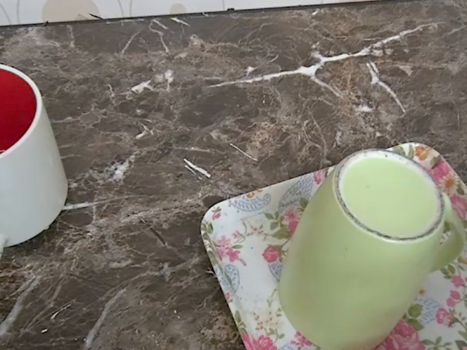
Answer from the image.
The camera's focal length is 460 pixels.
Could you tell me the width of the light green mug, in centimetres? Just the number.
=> 7.3
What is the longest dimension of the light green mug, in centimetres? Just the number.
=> 11.9
